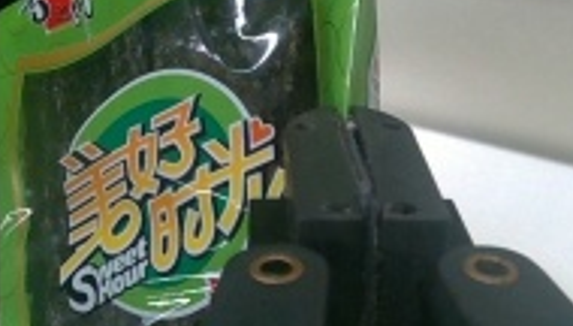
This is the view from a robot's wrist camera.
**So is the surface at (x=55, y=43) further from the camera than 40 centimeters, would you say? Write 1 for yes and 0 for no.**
0

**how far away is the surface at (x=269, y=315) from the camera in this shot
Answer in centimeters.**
6.4 centimeters

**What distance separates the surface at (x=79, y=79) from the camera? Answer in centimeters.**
15.6 centimeters

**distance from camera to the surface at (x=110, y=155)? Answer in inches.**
5.8 inches

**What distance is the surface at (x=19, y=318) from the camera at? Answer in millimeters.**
160 millimeters

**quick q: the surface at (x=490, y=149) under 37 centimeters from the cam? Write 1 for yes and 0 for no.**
1

